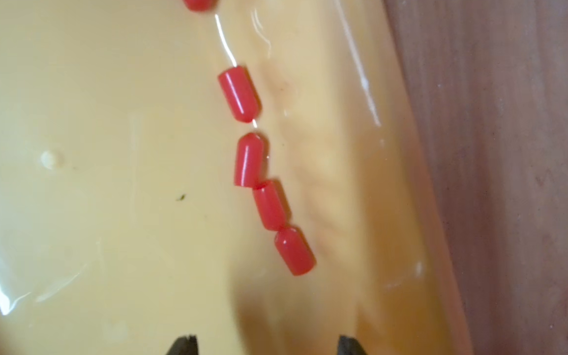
which of point 190,224 and point 425,52 does the camera see from farther away

point 425,52

Between point 461,97 and point 206,89, which is further from where the shot was taken?

point 461,97

Estimate the camera's range to point 40,211.

4.2 inches

what's the real distance point 461,97 to point 206,89

4.6 inches

How far is point 220,64 from me, looking through this camera?

4.7 inches

please estimate depth for point 284,162

5.1 inches

What is the true 3D distance from point 190,224 to point 425,52?

4.8 inches

